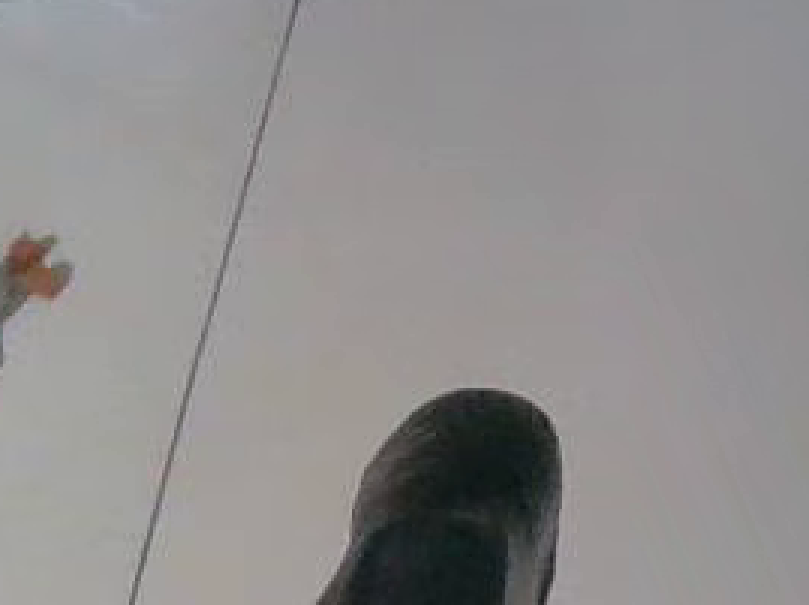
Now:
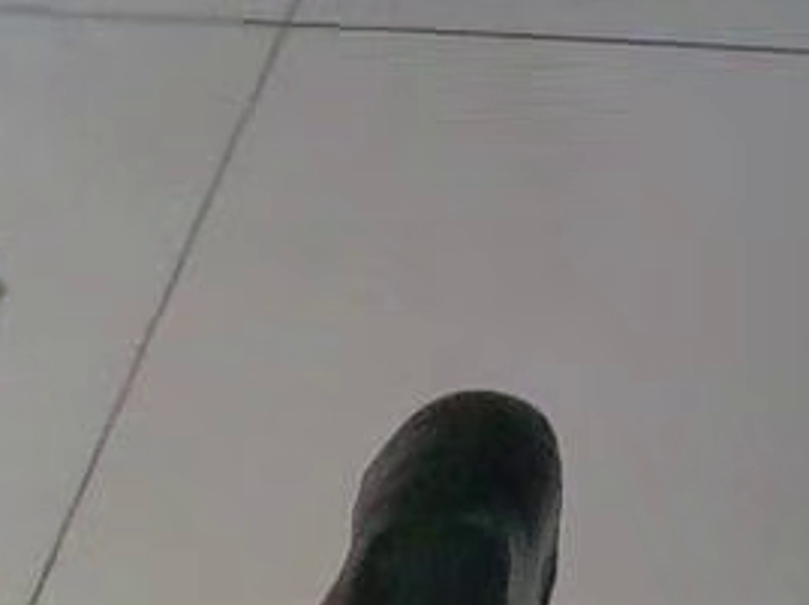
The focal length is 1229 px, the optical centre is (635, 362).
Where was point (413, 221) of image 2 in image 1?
[449, 162]
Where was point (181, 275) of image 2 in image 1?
[236, 237]
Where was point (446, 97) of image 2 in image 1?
[466, 37]
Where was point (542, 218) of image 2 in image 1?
[572, 146]
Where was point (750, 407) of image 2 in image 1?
[789, 309]
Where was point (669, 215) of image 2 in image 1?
[693, 130]
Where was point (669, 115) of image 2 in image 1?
[683, 32]
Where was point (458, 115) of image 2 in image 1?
[480, 53]
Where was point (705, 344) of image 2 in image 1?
[740, 253]
